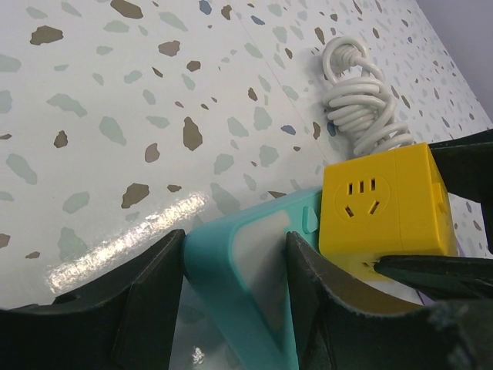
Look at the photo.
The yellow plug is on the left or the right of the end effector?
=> Right
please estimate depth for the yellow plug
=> 16 centimetres
